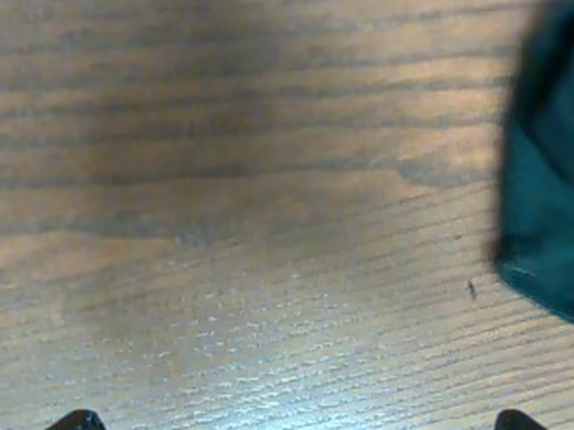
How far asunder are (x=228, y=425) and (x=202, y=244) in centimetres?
6.0

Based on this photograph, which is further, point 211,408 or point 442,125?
point 442,125

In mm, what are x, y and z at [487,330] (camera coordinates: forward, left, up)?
(209, -70, -40)

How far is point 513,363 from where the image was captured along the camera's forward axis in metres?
0.209

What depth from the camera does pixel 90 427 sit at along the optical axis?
8.7cm

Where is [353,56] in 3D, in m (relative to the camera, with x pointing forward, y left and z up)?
(0.217, -0.024, 0.056)

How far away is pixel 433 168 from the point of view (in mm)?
215

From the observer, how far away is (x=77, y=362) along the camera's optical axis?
0.630 ft

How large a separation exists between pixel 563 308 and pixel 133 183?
155mm

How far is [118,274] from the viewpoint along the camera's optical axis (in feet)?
0.647

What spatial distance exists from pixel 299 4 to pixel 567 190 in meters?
0.117

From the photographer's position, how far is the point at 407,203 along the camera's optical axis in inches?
8.35

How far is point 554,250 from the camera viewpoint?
0.693 ft

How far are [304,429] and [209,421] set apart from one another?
0.102 feet

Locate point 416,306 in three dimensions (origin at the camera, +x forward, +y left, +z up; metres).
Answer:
(0.208, -0.044, -0.031)

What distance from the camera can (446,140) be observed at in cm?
21.7

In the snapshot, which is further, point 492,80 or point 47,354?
point 492,80

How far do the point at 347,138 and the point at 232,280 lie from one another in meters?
0.063

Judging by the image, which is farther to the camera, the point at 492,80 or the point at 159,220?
the point at 492,80

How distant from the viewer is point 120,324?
0.195 metres

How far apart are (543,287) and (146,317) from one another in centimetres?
13.8
